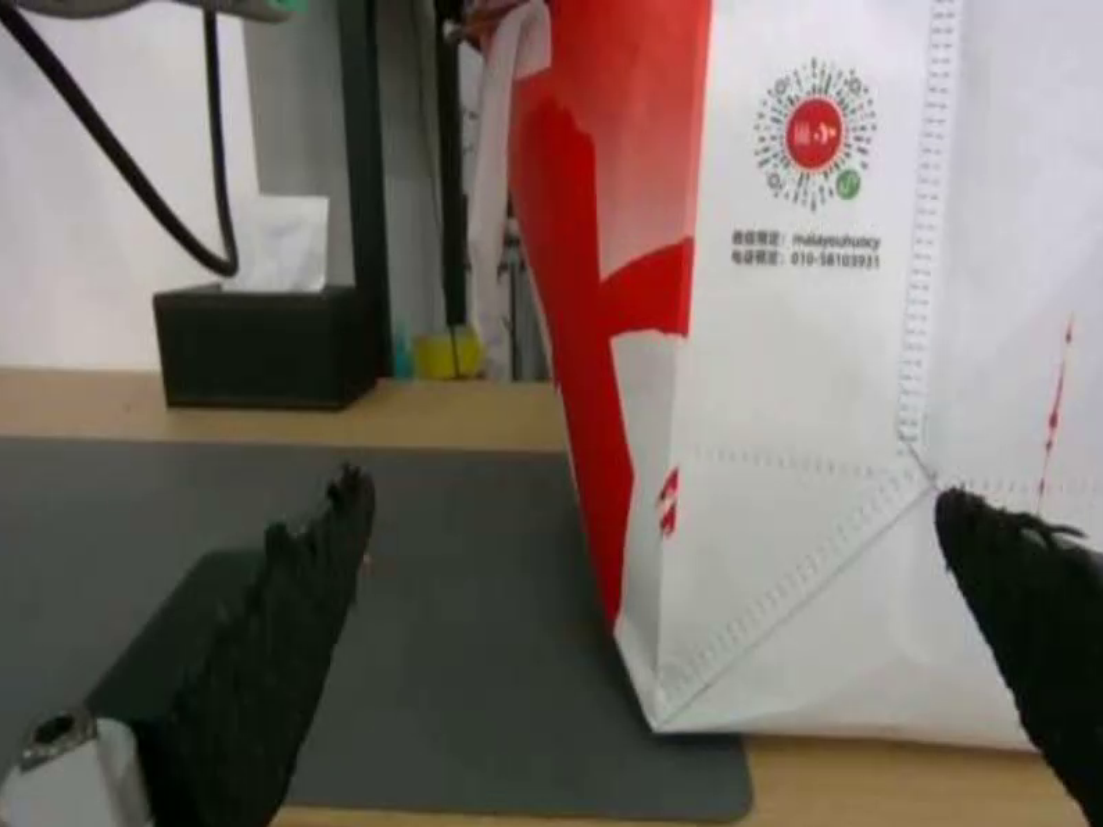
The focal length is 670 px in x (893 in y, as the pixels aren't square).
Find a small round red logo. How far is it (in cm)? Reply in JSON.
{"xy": [816, 133], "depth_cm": 25.0}
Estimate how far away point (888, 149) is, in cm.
25.0
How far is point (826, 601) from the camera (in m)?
0.284
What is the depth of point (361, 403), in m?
0.770
